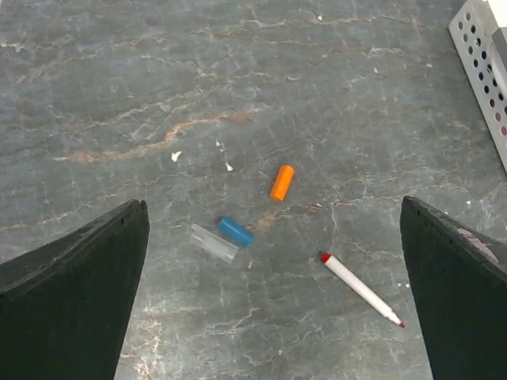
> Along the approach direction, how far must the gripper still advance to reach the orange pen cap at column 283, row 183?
138 mm
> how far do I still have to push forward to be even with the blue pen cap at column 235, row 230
97 mm
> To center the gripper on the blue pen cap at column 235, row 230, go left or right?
left
